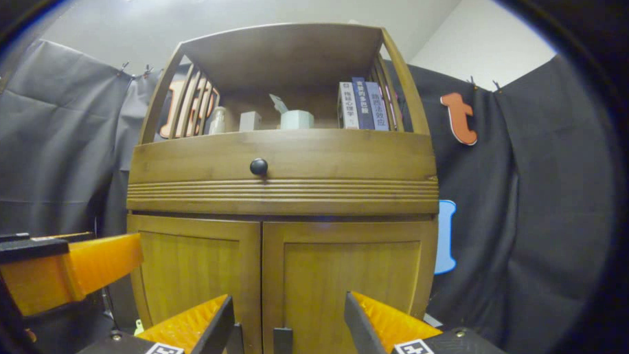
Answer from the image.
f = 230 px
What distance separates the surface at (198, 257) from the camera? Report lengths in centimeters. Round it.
27
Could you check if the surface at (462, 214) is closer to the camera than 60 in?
Yes.
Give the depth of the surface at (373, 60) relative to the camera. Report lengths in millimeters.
552
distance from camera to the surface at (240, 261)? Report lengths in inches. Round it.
11
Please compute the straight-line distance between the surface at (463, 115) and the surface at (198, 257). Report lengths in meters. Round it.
0.99
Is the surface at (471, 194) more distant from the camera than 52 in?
No.
